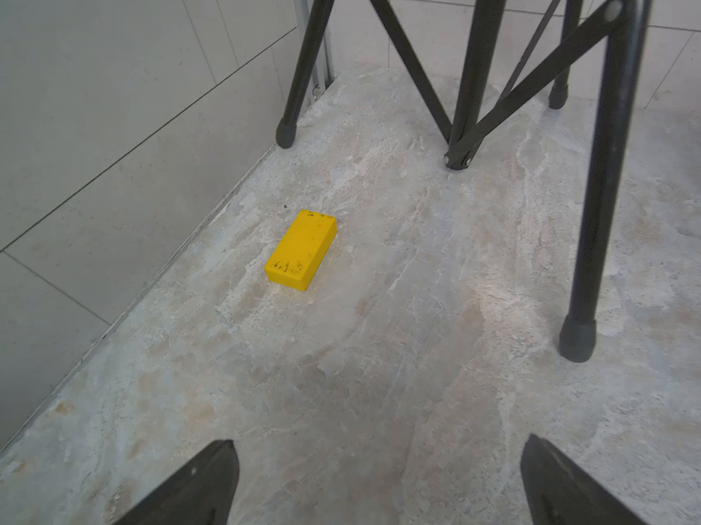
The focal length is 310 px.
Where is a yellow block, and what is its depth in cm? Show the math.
Position in the image: (291, 267)
Edge pixels: (282, 284), (320, 213)
Size in pixels = √((320 - 282)² + (284 - 213)²) = 81 px
True size ≈ 6.0 cm
Depth = focal length · true size / size in pixels = 310 · 6.0 / 81 = 23.0 cm
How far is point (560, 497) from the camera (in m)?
0.07
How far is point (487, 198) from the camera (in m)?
0.27
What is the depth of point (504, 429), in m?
0.17
